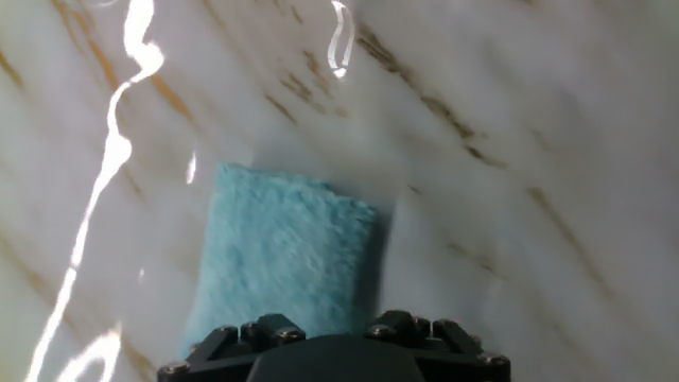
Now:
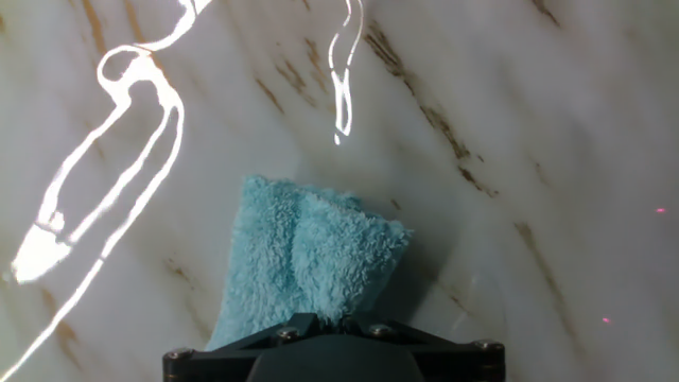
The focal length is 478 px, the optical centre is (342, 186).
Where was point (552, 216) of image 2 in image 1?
[558, 178]
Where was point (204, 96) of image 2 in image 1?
[218, 118]
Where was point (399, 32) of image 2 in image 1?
[389, 29]
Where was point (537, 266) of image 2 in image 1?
[552, 226]
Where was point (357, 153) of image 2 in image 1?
[366, 146]
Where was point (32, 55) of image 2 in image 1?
[52, 106]
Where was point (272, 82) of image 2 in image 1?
[279, 95]
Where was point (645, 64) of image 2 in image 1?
[623, 22]
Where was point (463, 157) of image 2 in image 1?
[468, 137]
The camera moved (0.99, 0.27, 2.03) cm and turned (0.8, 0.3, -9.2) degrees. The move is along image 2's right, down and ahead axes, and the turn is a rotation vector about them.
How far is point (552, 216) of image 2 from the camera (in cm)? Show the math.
In image 1: (558, 178)
Lens distortion: small
Corrected for the turn = (558, 178) rotated by (-0.8, -0.3, 9.2) degrees = (553, 219)
Parallax in y = 219 − 216 = 3 px, too small to triangulate
Depth by eye ≈ 27.8 cm
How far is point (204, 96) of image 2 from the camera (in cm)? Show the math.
In image 1: (218, 118)
Lens distortion: small
Corrected for the turn = (218, 118) rotated by (-0.8, -0.3, 9.2) degrees = (228, 106)
Parallax in x = 228 − 204 = 24 px
Pixels from centre = 228 − 342 = -114 px
Depth = (focal length × move right − pixels from centre × move ahead) ÷ parallax = (478 × 0.99 − (-114) × 2.03) ÷ 24 = (473.22 − (-231.42)) ÷ 24 = 704.64 ÷ 24 = 29.4 cm
